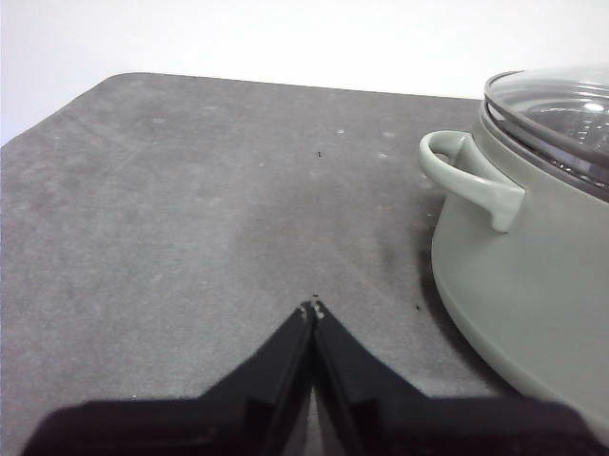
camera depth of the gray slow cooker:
0.21 m
